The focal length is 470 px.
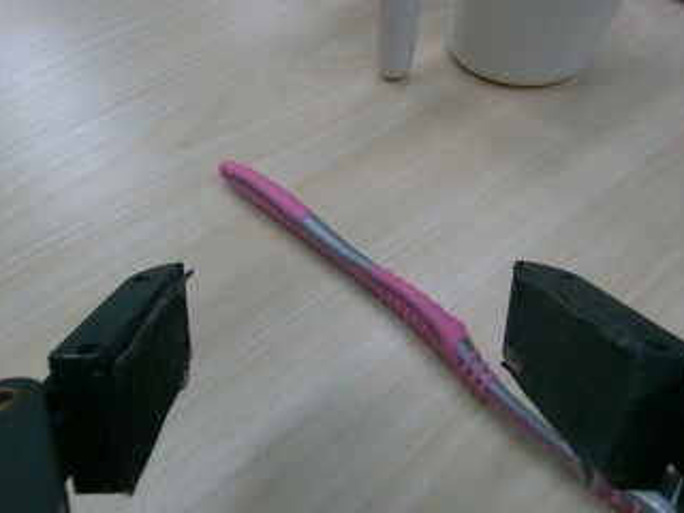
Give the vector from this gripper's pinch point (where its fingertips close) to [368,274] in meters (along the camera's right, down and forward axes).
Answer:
(0.007, -0.001, 0.046)

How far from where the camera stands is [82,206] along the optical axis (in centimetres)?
18.7

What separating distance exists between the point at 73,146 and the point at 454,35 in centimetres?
19.1

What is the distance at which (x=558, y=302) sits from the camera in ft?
0.277

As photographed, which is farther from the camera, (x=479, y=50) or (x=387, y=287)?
(x=479, y=50)

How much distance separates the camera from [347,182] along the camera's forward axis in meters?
0.193

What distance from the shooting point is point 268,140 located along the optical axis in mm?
209

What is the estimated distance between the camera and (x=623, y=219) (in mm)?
180

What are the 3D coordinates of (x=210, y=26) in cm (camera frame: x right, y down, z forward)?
(-7.8, -13.5, 26.8)

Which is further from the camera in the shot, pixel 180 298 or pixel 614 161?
pixel 614 161

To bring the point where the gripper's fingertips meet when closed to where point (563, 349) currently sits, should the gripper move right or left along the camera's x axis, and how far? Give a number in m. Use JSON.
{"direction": "right", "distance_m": 0.037}

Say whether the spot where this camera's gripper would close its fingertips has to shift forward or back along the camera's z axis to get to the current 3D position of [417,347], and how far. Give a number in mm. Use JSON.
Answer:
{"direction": "forward", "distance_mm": 37}

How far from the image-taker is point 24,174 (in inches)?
7.80

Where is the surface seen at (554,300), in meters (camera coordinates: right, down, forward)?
(0.038, 0.008, 0.086)

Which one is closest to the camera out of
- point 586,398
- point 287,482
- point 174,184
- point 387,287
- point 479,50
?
point 586,398

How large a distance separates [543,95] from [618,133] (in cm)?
3.7

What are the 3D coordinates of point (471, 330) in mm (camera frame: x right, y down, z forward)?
(42, 24, 154)

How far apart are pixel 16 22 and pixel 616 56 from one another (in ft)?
1.140

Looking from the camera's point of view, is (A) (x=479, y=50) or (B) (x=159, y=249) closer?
(B) (x=159, y=249)

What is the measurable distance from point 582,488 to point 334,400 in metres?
0.070

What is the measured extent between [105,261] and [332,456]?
11.0cm

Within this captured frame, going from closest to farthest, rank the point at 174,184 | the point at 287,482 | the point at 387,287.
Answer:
the point at 287,482 < the point at 387,287 < the point at 174,184

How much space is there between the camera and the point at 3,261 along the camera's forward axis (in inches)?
6.69

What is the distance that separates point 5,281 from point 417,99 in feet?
0.631

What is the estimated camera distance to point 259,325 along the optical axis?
0.155 m

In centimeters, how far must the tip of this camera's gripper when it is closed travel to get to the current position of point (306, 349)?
4.5

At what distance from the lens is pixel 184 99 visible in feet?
0.747
